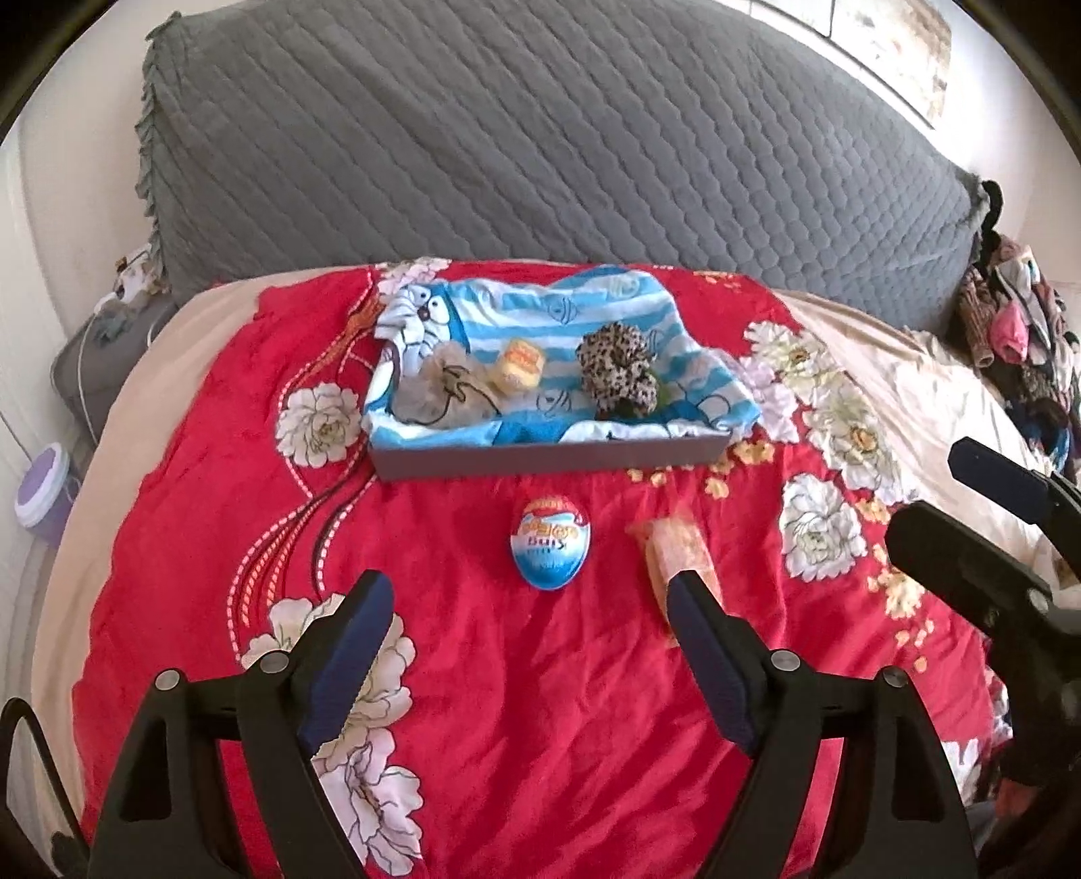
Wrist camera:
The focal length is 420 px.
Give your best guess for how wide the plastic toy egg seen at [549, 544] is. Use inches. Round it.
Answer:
2 in.
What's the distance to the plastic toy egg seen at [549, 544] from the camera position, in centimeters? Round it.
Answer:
26 cm.
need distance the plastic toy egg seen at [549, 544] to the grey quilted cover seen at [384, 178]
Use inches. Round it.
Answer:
23 in.
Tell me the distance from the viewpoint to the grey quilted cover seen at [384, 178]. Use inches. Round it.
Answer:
20 in.
